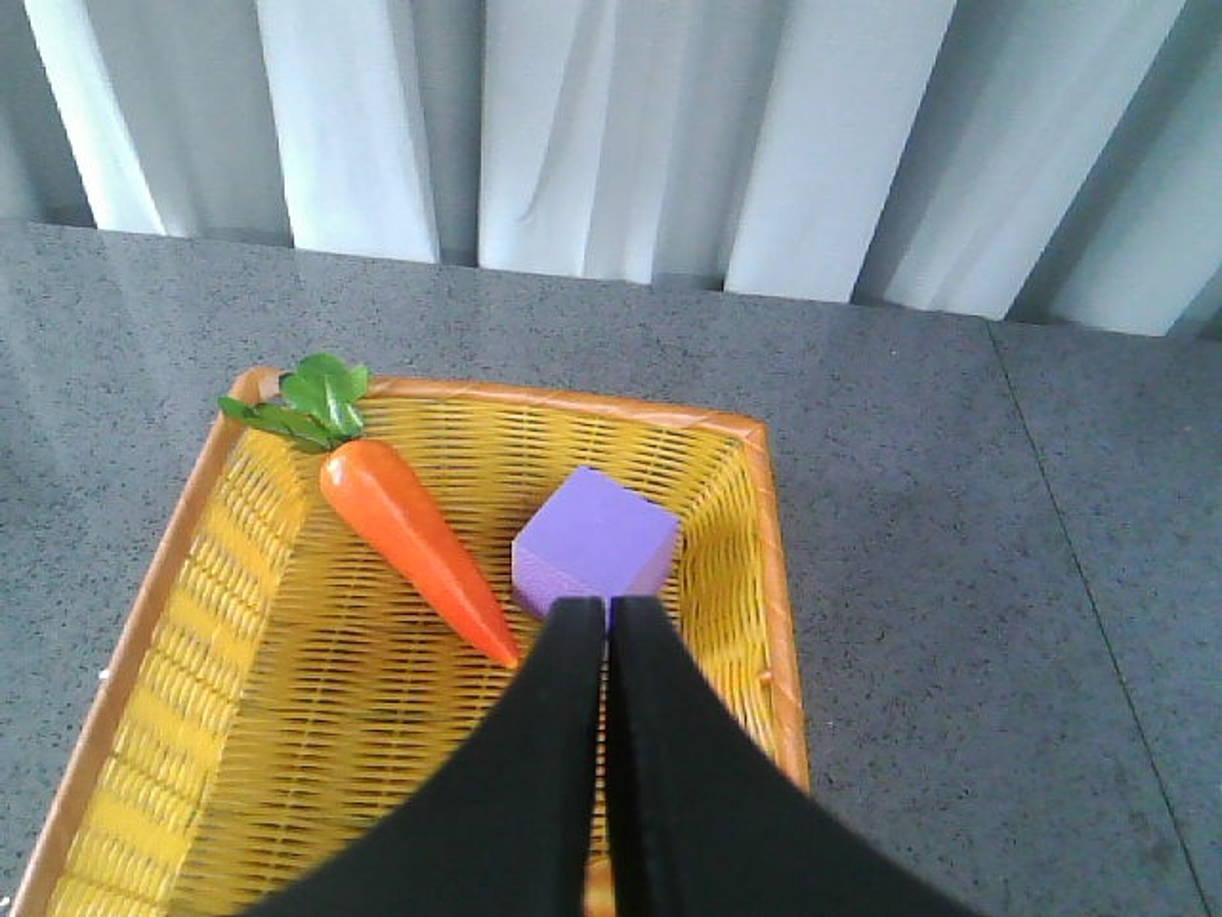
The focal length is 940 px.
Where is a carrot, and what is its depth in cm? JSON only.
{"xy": [375, 491], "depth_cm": 46.5}
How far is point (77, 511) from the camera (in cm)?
51.0
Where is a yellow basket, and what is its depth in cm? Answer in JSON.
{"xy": [287, 692], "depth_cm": 45.1}
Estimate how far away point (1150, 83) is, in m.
0.61
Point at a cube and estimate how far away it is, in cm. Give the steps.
Pixel: (604, 543)
Edge pixels: (531, 521), (653, 592)
Size in pixels = sqrt((653 - 531)^2 + (592 - 521)^2) = 141 px
True size: about 7.1 cm
Distance from the camera = focal length * true size / size in pixels = 940 * 7.1 / 141 = 47.3 cm
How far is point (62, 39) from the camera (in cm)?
54.7
